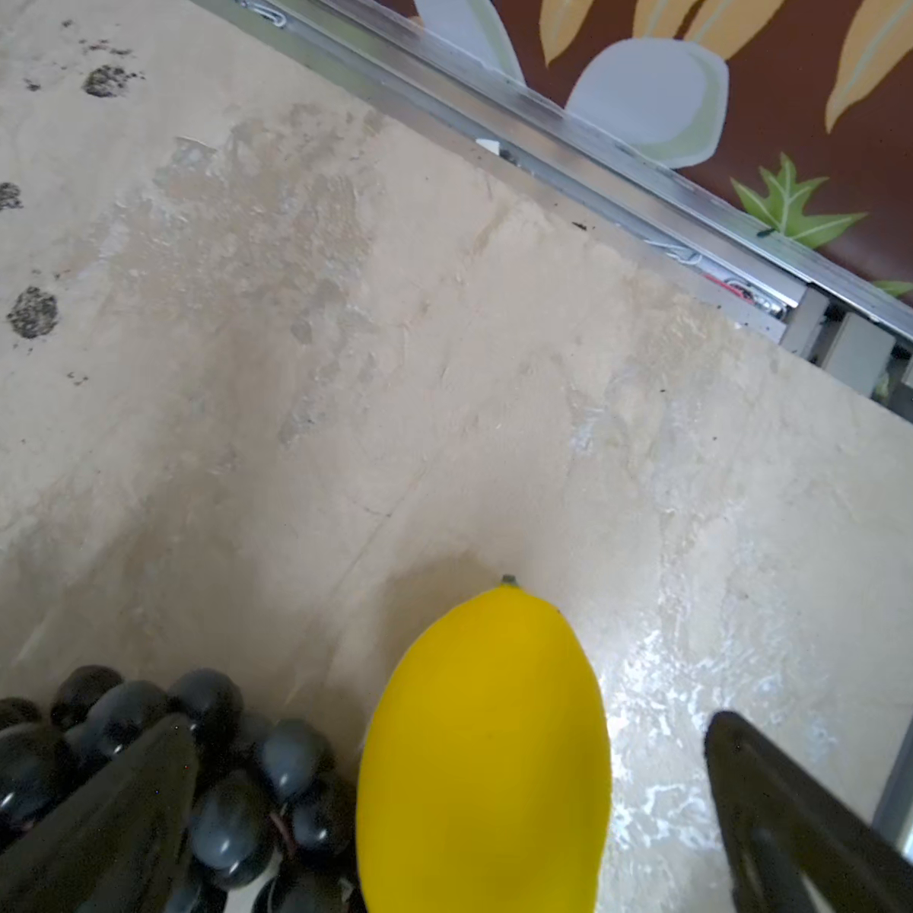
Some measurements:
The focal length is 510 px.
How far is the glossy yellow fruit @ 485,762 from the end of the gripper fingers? Distance is 2.2 centimetres.
